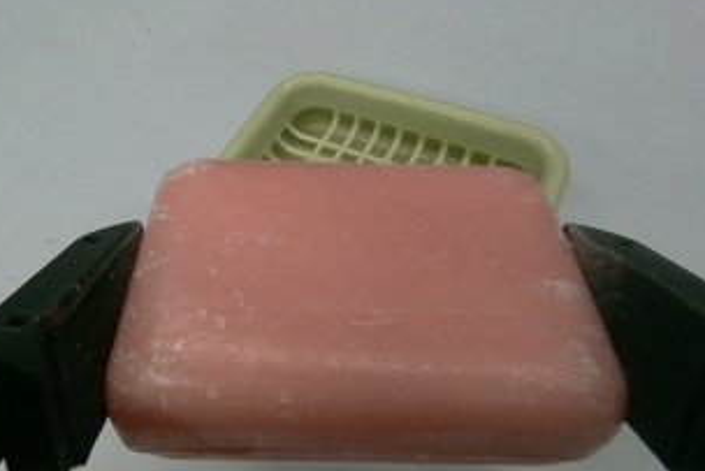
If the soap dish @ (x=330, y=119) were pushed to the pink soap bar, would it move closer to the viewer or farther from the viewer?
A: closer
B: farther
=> A: closer
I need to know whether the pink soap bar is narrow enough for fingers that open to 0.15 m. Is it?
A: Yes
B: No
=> A: Yes
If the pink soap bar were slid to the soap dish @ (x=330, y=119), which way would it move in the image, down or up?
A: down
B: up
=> B: up
